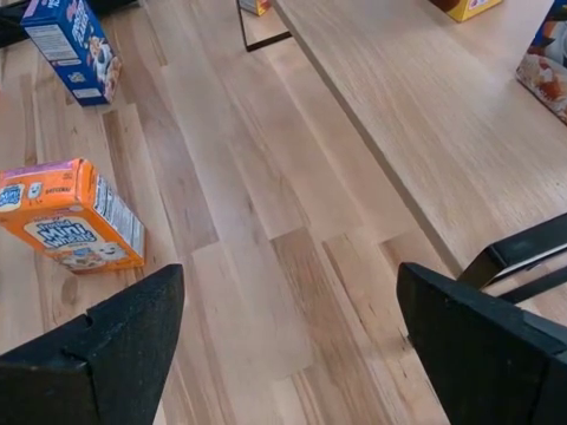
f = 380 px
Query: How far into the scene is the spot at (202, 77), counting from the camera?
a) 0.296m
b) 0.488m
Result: b) 0.488m
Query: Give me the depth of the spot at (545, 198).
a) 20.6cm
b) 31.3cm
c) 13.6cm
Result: a) 20.6cm
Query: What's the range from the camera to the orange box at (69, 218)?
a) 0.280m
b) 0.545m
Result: a) 0.280m
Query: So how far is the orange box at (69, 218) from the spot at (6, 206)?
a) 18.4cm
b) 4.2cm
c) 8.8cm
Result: b) 4.2cm
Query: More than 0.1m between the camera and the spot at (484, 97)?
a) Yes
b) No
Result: a) Yes
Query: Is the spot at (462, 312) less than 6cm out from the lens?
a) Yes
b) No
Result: b) No
